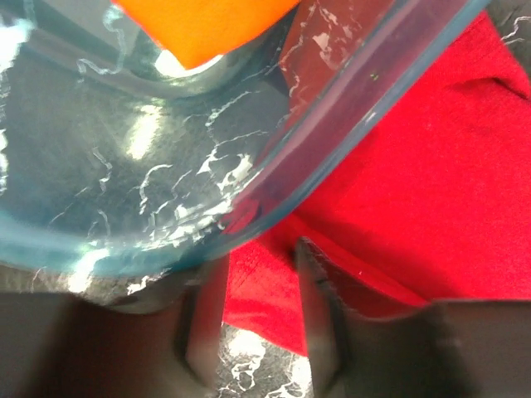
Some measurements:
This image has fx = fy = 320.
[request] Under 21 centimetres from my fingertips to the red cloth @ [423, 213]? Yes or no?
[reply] Yes
